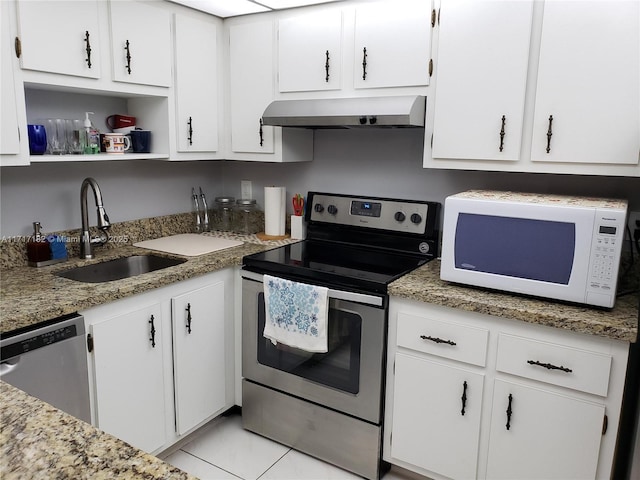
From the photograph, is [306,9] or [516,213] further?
[306,9]

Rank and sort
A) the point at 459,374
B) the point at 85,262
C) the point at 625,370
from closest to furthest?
the point at 625,370 < the point at 459,374 < the point at 85,262

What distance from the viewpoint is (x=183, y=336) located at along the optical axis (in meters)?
2.20

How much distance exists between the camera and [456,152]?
6.91ft

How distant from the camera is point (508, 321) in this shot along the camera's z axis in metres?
1.77

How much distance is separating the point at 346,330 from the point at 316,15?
1.49 metres

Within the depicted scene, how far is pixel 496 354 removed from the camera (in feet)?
5.95

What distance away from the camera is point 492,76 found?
1.98 metres

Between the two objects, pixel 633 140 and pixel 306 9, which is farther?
pixel 306 9

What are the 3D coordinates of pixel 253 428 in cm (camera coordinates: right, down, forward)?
(-33, 94, 248)

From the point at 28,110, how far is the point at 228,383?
5.08 feet

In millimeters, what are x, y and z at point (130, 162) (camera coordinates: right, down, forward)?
(-1005, -411, 2637)

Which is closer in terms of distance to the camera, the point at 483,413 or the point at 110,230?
the point at 483,413

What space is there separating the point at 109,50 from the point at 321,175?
123 cm

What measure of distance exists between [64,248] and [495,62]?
6.61 ft

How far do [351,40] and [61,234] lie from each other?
5.32 feet

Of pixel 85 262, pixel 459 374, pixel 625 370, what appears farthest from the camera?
pixel 85 262

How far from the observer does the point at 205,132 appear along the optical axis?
266cm

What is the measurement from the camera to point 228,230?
10.1ft

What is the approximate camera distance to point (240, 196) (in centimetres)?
316

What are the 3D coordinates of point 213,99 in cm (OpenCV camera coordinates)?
(-58, -76, 269)

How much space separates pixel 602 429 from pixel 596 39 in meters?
1.35

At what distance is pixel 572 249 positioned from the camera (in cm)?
169
